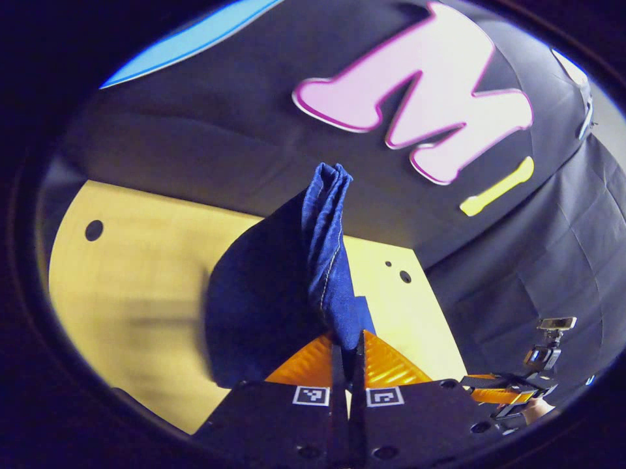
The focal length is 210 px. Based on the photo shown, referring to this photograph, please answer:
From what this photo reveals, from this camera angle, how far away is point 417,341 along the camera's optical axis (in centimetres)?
42.4

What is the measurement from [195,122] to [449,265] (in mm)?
865

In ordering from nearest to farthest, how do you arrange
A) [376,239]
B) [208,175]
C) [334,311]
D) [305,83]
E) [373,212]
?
[334,311], [305,83], [208,175], [373,212], [376,239]

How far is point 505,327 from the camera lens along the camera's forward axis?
0.437 meters

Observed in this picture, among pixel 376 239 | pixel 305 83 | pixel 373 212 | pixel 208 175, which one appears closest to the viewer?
pixel 305 83

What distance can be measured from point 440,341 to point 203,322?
1.997 feet

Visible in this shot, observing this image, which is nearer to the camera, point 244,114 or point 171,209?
point 244,114

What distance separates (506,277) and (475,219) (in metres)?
0.316

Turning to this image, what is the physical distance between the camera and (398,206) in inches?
15.46

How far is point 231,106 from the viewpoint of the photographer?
179 mm

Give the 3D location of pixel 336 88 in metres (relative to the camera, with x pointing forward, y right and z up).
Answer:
(0.168, 0.016, 0.174)

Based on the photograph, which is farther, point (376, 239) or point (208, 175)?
point (376, 239)

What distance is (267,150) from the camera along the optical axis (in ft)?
0.825

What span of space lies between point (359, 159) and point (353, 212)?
15.7 cm

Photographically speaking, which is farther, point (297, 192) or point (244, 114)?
point (297, 192)

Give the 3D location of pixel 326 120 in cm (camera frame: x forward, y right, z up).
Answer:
(21.1, 1.0, 15.2)

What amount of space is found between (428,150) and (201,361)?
1.619 ft

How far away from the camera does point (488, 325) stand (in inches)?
19.43

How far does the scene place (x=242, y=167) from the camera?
276 millimetres

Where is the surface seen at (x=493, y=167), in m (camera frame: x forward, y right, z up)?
(0.263, 0.330, 0.152)

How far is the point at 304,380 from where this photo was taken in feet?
0.239

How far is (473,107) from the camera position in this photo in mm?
163

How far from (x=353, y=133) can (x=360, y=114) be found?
0.033 meters
